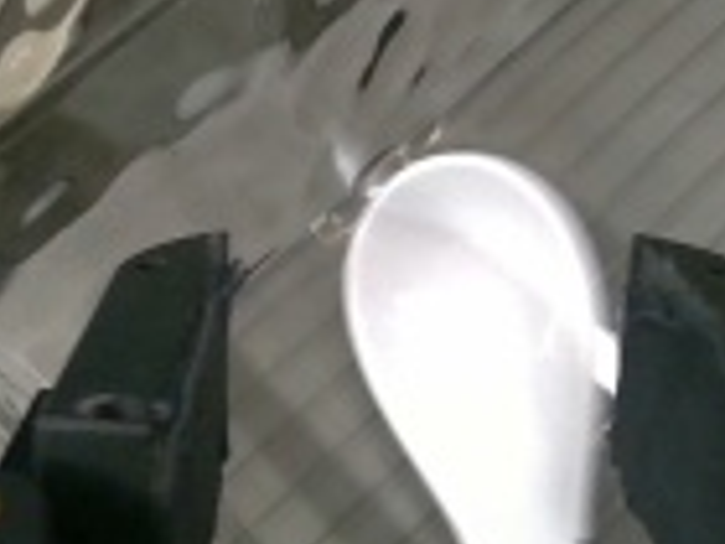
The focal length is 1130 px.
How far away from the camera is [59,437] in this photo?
71 millimetres

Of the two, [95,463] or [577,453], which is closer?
[95,463]

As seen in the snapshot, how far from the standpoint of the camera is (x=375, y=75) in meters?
0.209

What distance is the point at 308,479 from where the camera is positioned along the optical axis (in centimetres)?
20.2

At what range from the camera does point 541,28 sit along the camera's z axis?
0.238m

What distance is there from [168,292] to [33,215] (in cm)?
8.6

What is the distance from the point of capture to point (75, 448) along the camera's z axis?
2.79 inches

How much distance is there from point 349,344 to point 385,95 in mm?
48

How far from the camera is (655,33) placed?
0.232 metres

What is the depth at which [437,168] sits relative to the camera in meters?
0.198

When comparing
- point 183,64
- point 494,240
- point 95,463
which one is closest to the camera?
point 95,463

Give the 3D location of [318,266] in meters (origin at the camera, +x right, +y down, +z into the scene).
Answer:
(-0.009, -0.001, 0.221)

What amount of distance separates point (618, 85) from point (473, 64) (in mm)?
29

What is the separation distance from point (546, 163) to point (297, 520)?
84 millimetres

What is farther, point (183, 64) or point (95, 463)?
point (183, 64)

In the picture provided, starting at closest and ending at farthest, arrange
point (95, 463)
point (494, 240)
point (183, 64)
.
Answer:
point (95, 463) < point (183, 64) < point (494, 240)

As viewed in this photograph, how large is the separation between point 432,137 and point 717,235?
0.193ft

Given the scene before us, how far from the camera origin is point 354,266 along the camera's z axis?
20.5cm

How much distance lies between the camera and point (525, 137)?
0.226 m

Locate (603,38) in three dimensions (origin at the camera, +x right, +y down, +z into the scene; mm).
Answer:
(50, -48, 234)

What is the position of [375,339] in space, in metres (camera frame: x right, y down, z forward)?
(0.002, 0.012, 0.203)
